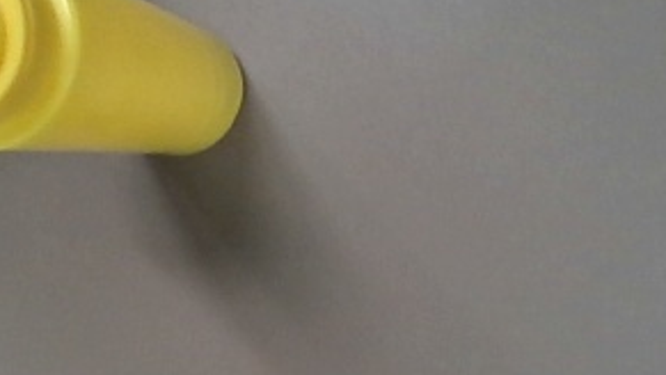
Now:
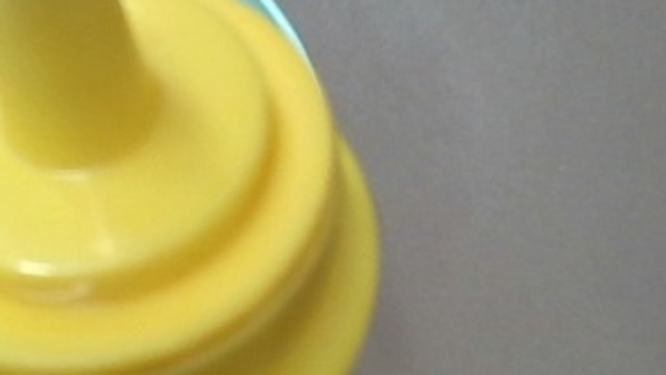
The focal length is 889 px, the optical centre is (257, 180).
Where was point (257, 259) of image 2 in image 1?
moved
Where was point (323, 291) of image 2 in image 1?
moved
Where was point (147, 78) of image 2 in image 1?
moved
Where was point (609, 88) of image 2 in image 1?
out of view
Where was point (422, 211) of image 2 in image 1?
out of view
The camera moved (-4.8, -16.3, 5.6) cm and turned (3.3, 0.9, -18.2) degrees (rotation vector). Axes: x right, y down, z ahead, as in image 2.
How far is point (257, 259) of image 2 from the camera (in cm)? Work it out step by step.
In image 1: it moved, so can't triangulate
Depth by eye ≈ 6.1 cm
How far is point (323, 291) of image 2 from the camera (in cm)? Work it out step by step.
In image 1: it moved, so can't triangulate
Depth by eye ≈ 6.8 cm
